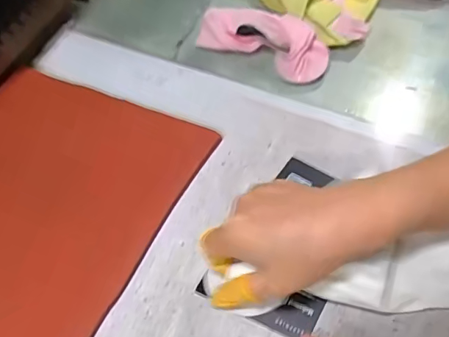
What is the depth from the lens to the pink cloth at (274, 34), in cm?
42.3
